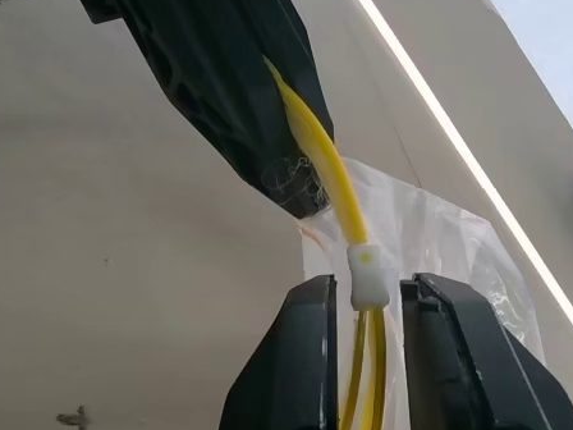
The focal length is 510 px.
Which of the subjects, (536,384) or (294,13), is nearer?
(536,384)

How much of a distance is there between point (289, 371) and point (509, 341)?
31 millimetres

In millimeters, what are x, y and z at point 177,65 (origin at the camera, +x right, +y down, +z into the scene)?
(-23, -31, 110)

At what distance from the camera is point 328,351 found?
0.07m

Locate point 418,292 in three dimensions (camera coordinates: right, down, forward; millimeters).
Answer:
(22, 13, 82)

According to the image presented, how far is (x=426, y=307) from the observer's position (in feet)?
0.25

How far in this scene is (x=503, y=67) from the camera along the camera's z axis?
614 millimetres

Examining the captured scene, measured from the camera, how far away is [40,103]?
199 millimetres

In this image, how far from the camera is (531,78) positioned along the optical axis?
0.67 meters

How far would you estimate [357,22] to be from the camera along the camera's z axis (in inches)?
16.79

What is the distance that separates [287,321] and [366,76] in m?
0.33

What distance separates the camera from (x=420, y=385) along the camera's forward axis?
0.240 feet

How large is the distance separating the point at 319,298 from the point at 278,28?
0.195 feet

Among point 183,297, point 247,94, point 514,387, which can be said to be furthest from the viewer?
point 183,297

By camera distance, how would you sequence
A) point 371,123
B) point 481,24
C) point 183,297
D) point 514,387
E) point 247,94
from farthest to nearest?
point 481,24 > point 371,123 > point 183,297 > point 247,94 > point 514,387

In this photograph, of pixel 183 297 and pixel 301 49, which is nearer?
pixel 301 49

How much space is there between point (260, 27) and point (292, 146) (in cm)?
2.5

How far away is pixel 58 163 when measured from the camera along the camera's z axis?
189 mm

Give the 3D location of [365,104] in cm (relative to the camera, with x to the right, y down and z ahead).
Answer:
(5.5, -7.6, 35.1)

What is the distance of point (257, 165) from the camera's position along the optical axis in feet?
0.37

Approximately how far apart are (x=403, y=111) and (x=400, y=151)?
0.05 metres

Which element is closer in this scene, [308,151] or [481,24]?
[308,151]

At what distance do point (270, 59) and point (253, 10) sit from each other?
1.0 cm
